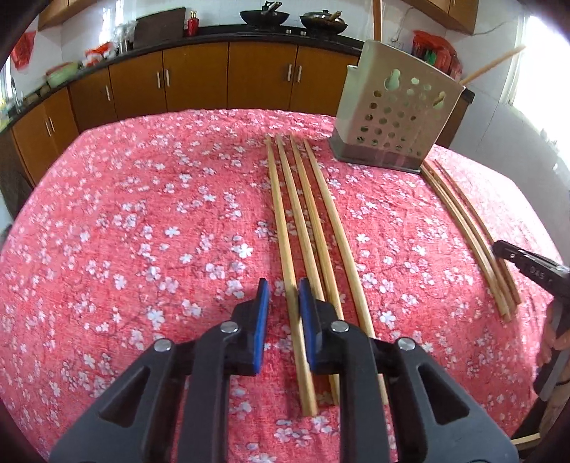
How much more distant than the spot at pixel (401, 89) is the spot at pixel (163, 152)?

5.1 centimetres

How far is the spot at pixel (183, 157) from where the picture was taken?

20.9 centimetres

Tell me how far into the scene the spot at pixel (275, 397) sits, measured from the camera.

9.1 centimetres

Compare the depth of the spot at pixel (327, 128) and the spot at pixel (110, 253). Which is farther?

The spot at pixel (327, 128)

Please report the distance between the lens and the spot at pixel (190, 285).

12.5 centimetres

